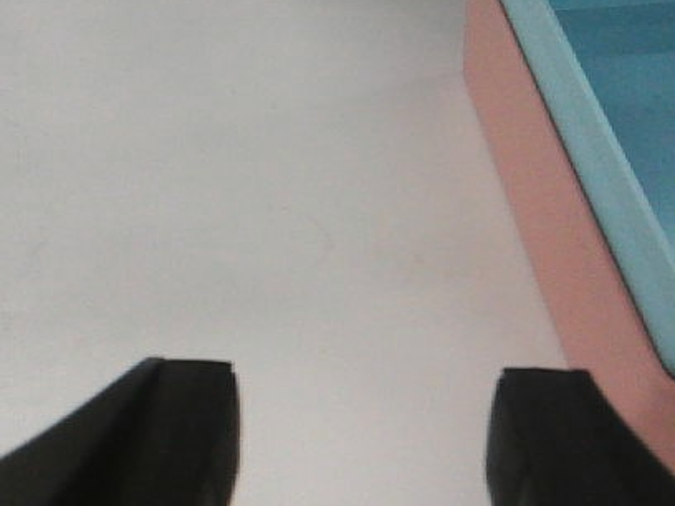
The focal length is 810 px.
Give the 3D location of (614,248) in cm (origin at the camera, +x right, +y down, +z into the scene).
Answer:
(11.1, -0.2, 32.5)

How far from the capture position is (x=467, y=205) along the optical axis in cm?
48.2

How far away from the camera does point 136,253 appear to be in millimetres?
463

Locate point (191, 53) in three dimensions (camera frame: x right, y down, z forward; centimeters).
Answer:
(-10.6, -14.4, 59.3)

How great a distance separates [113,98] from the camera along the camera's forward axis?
21.96 inches

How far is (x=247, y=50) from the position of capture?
59.4 centimetres

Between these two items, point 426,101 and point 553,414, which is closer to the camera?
point 553,414

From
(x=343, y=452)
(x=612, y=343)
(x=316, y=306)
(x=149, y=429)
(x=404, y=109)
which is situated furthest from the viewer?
(x=404, y=109)

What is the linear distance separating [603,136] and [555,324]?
0.134 metres

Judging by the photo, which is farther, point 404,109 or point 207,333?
point 404,109

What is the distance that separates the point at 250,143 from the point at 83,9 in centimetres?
20.4

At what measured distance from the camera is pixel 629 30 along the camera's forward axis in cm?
53.5

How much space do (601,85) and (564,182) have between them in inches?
6.72

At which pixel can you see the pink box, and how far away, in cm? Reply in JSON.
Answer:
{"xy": [571, 265], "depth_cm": 37.6}

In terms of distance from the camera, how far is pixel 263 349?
16.48 inches

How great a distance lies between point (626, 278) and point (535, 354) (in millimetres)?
107

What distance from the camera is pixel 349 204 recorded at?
488 millimetres

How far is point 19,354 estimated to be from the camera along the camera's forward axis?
16.79 inches
